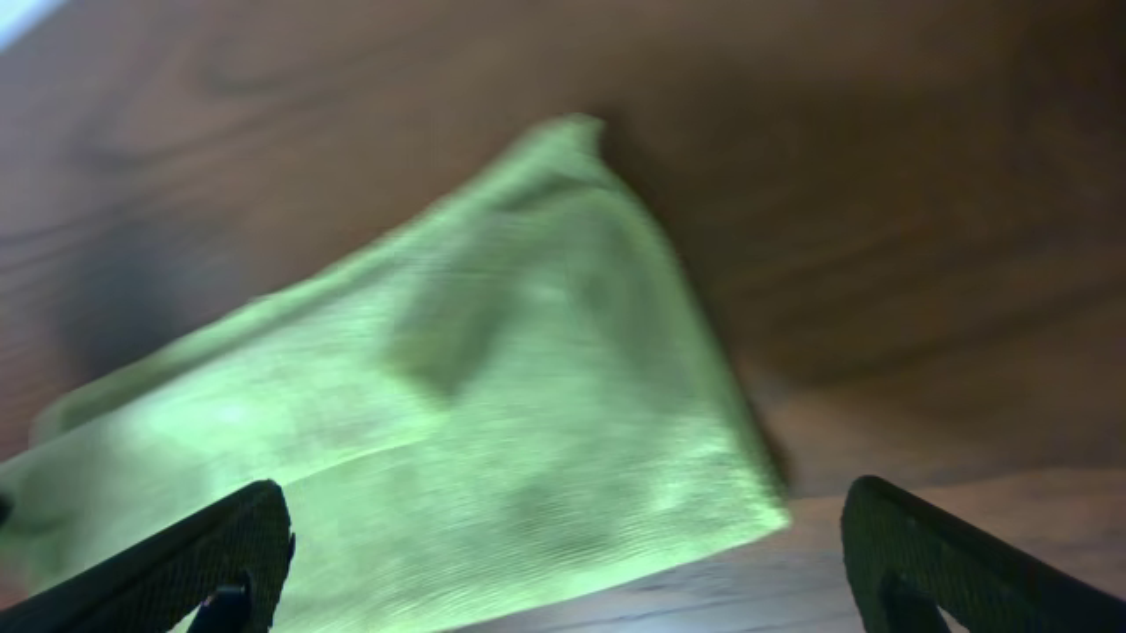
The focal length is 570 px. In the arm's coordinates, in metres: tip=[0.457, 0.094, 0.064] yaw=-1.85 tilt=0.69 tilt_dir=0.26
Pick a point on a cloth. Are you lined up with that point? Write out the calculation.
Cloth: pixel (475, 394)
Going straight down, the gripper lands at: (656, 474)
Gap right in the image ≈ -0.056 m
Gap up in the image ≈ 0.022 m
Image right, in the arm's axes = (cos(yaw), sin(yaw)) = (cos(-1.85), sin(-1.85)) = (-0.276, -0.961)
Image up, in the arm's axes = (-sin(yaw), cos(yaw)) = (0.961, -0.276)
Move = gap right × image right + gap up × image up = -0.056 × (-0.276, -0.961) + 0.022 × (0.961, -0.276) = (0.037, 0.048) m
New position = tip + move = (0.457, 0.094) + (0.037, 0.048) = (0.494, 0.142) m
Distance to move = √(0.037² + 0.048²) = 0.061 m
Lined up (within 0.02 m)? 0.061 ≥ 0.02, so no
